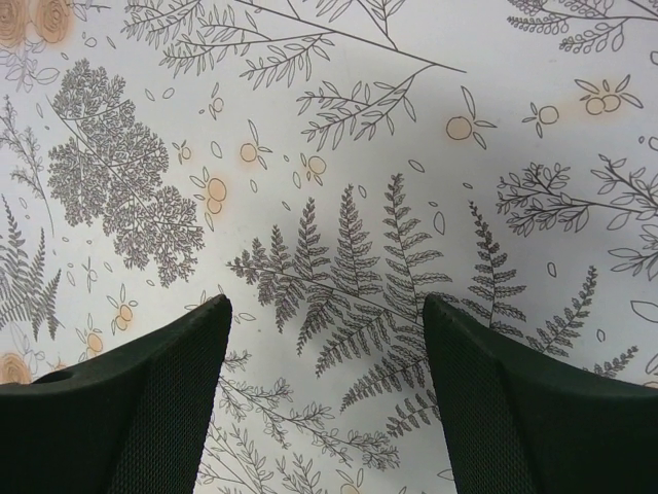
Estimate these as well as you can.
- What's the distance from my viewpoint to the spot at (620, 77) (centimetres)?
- 11.9 centimetres
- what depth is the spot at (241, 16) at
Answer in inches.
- 6.6 inches
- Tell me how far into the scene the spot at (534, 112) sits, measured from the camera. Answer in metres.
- 0.129 metres
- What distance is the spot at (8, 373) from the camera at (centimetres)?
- 28.5 centimetres
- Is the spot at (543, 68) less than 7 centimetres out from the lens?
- no
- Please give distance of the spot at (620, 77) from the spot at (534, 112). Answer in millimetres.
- 24 millimetres
